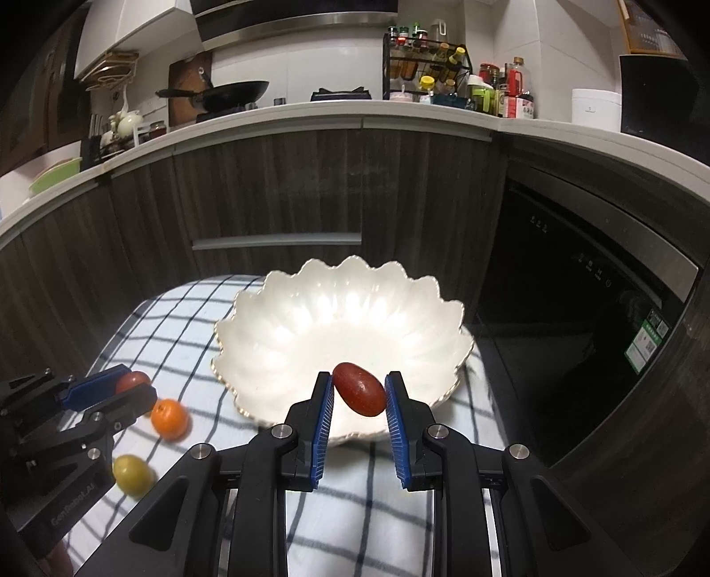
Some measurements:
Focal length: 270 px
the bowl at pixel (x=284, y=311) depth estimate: 14.9 inches
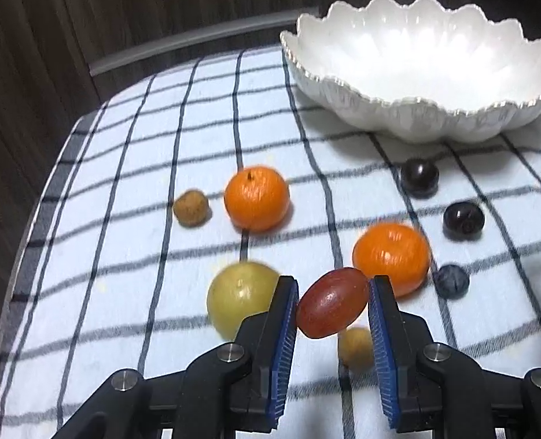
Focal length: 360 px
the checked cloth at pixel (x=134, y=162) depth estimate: 13.0 inches
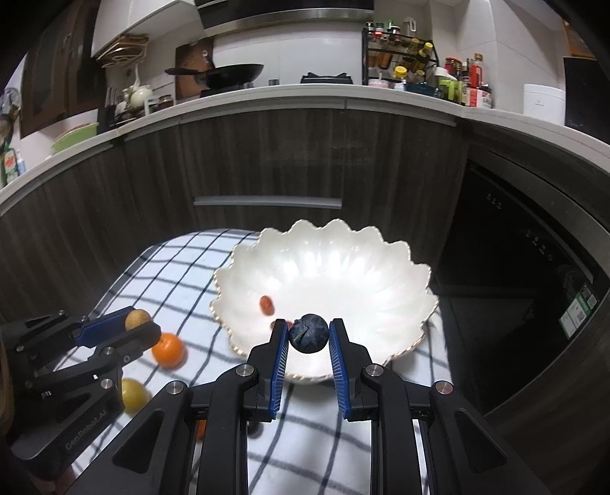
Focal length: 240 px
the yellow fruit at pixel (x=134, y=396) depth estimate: 6.9 inches
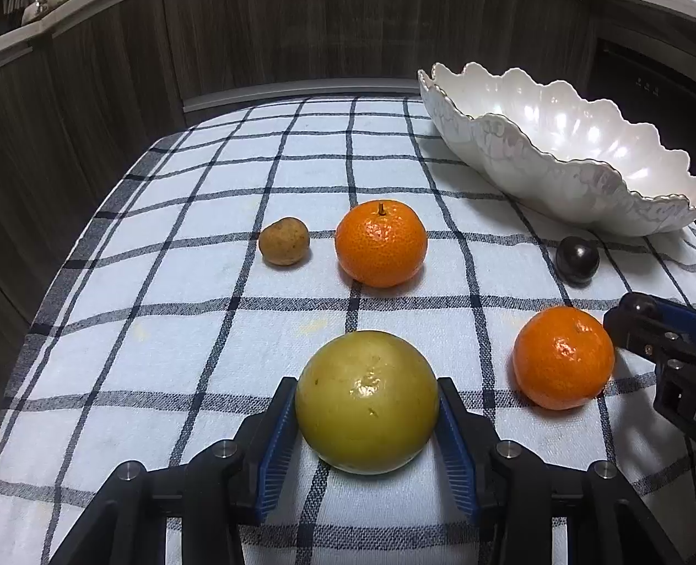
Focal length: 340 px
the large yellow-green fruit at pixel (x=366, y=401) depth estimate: 3.4 inches
